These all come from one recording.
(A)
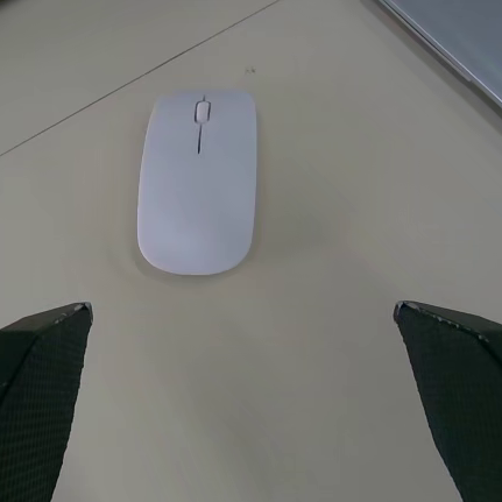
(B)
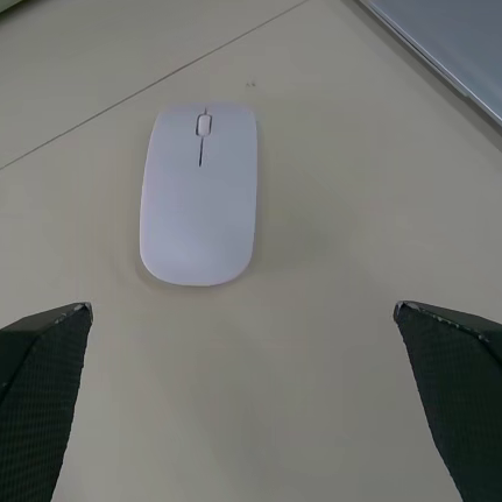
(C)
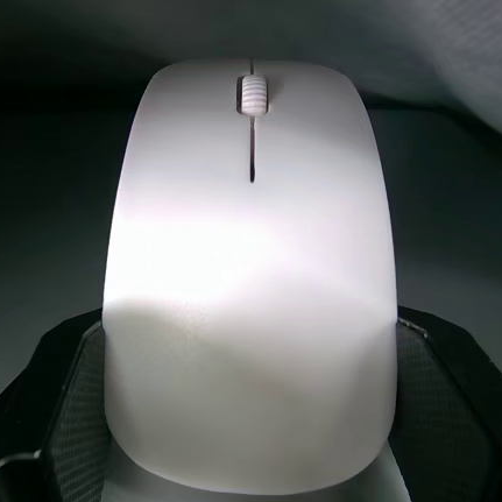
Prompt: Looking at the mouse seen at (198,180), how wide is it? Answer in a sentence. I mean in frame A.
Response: A gripper closing on the mouse seen at (198,180) needs an opening of about 6.8 cm.

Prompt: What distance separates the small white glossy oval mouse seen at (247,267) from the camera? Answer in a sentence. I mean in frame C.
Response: The distance between the camera and the small white glossy oval mouse seen at (247,267) comes out to 7.6 cm.

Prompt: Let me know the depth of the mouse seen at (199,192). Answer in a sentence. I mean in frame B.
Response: The mouse seen at (199,192) lies at roughly 24.9 cm from the camera.

